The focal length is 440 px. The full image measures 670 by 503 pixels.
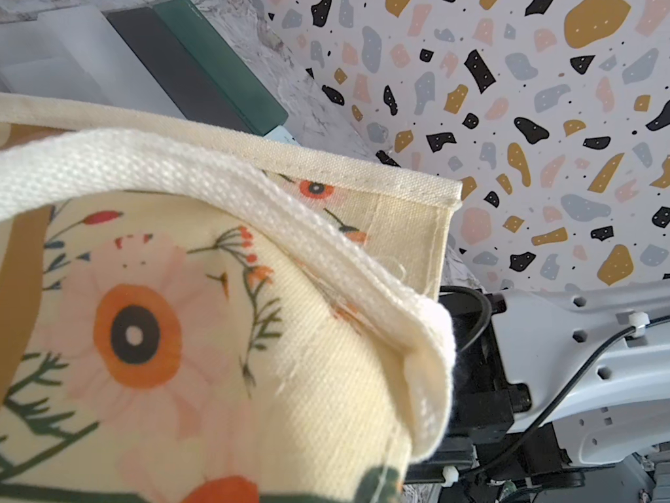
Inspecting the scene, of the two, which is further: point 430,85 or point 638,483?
point 638,483

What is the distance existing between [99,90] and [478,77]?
1.682ft

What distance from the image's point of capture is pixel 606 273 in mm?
742

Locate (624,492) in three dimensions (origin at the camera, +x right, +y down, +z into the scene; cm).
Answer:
(49.3, 38.9, 77.0)

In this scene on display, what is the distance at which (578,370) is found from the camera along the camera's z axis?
0.705 ft

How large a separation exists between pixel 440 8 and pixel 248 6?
291 mm

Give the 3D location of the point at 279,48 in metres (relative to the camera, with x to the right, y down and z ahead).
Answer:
(-0.091, -0.291, 0.715)

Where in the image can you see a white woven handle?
[108,160]

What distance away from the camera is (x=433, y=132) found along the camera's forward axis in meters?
0.74

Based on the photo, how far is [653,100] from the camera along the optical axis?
0.63 metres

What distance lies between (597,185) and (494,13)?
0.891 feet

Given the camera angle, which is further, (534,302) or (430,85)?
(430,85)

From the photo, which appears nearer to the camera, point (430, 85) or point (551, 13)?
point (551, 13)

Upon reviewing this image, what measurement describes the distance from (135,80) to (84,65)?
50 mm

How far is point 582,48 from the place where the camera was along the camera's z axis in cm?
62.9

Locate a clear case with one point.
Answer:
(53, 51)

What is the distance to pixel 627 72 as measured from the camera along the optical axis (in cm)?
62.3

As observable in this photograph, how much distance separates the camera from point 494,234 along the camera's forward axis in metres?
0.78

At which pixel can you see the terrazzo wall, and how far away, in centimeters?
(625, 57), 61.7 centimeters

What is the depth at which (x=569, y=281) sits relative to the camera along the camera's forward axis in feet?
2.52
